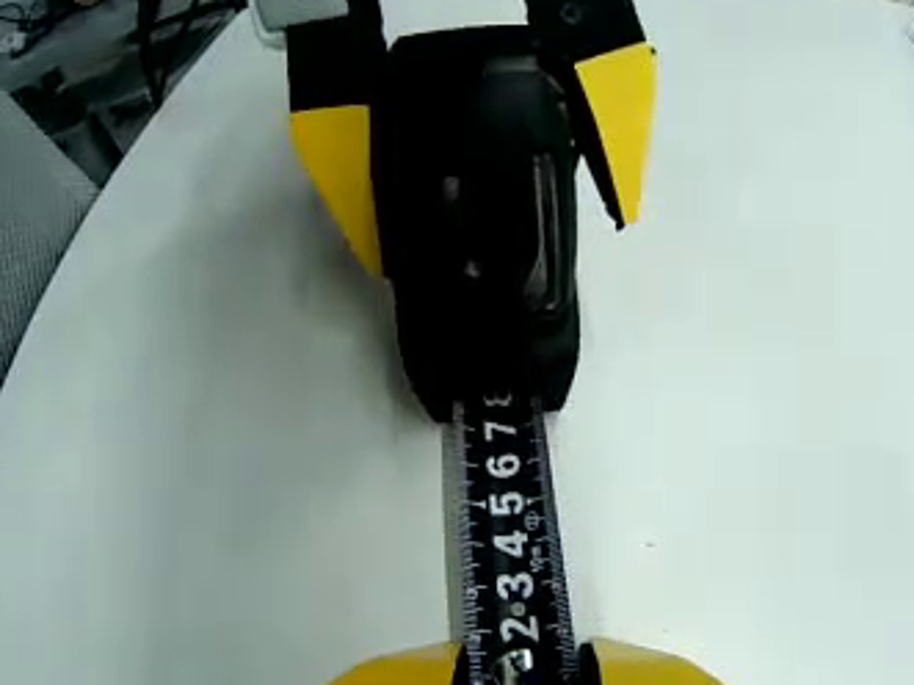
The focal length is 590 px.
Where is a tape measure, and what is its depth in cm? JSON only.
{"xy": [520, 639], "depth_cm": 11.8}
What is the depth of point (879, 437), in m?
0.150
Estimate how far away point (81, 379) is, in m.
0.178
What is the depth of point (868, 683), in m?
0.111
